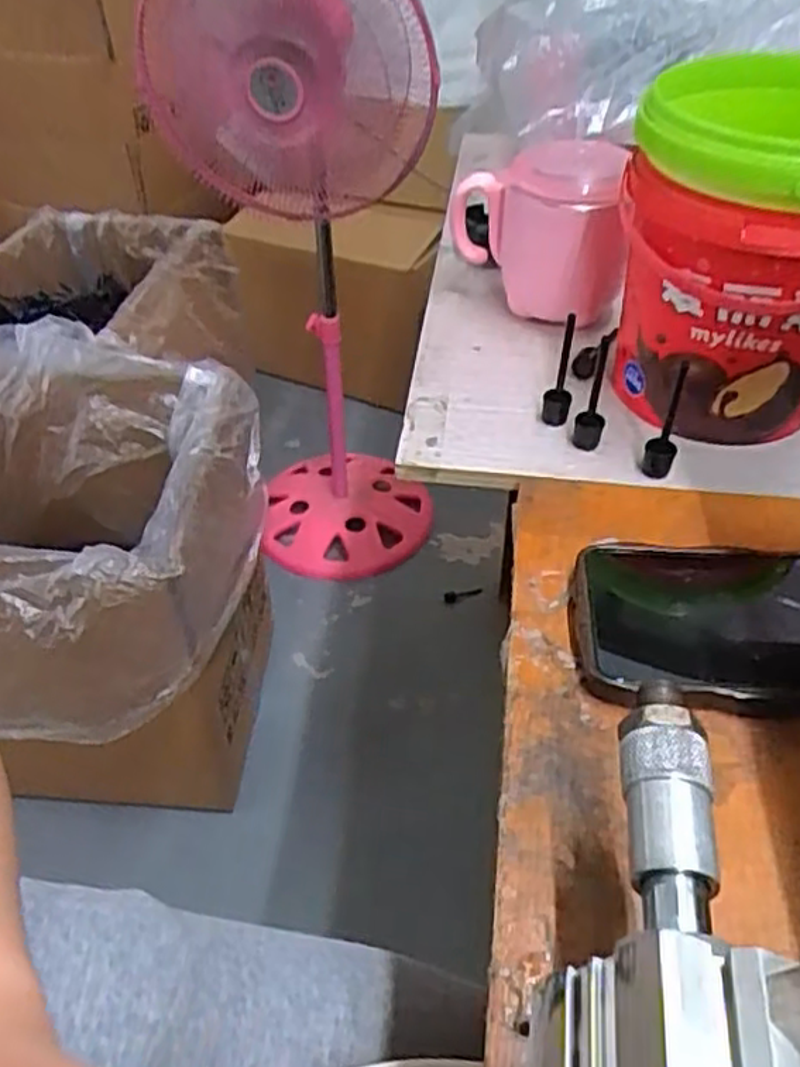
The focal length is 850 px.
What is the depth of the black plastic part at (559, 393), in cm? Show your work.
Opposite edges: (573, 313), (551, 427)
Physical size ≈ 6.1 cm
Apparent size = √((573 - 551)² + (427 - 313)²) = 116 px
Distance = focal length × physical size / apparent size = 850 × 6.1 / 116 = 44.7 cm
